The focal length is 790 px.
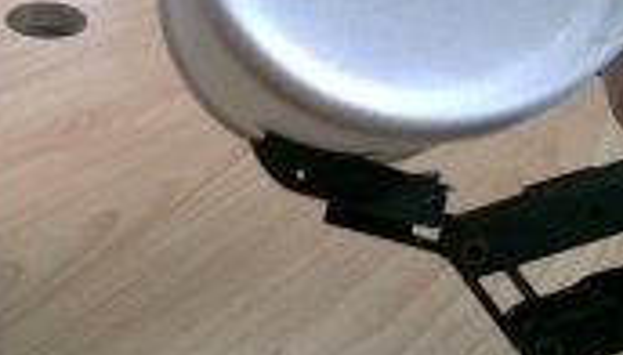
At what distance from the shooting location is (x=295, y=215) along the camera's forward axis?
35.7 centimetres

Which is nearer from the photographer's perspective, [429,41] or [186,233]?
[429,41]

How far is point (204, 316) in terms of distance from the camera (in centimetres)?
29.9

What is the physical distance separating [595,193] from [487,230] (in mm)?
21

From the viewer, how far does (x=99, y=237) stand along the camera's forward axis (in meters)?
0.32

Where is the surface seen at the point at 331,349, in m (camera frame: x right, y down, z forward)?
(0.006, 0.062, 0.300)

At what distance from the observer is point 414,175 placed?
0.16 metres

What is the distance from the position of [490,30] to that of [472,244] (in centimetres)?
6.8

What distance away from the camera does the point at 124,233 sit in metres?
0.33

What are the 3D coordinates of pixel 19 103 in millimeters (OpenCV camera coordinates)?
(-148, -37, 385)

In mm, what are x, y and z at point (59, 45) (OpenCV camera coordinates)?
(-146, -76, 438)

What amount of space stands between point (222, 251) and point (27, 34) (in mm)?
206

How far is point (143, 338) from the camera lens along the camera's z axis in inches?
11.22

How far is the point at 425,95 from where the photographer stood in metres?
0.10

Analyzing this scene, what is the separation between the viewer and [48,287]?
0.29m

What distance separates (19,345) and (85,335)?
2.3 cm

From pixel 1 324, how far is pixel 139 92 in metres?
0.17

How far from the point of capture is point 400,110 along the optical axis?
0.10 metres

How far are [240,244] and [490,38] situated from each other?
0.808 feet

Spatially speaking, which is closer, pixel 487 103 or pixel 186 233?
pixel 487 103
